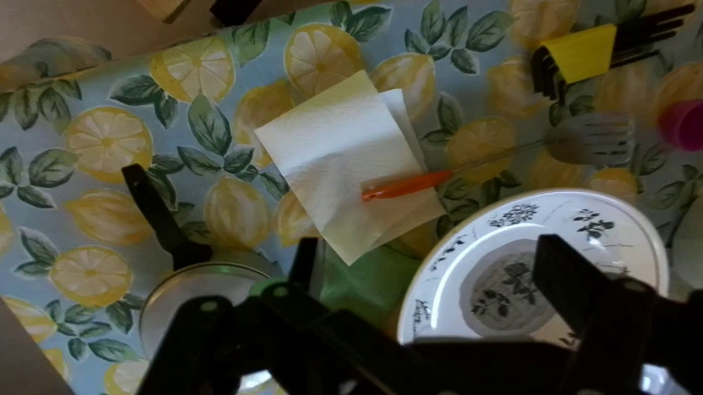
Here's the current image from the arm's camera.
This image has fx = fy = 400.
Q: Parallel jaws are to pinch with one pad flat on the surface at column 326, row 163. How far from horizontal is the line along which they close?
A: 89 deg
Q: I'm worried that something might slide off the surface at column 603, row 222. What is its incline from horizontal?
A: 44 deg
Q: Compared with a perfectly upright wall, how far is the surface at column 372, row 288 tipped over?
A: 81 deg
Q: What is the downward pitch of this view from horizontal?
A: 68 deg
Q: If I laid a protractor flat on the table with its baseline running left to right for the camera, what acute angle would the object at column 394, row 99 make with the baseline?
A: 61 deg
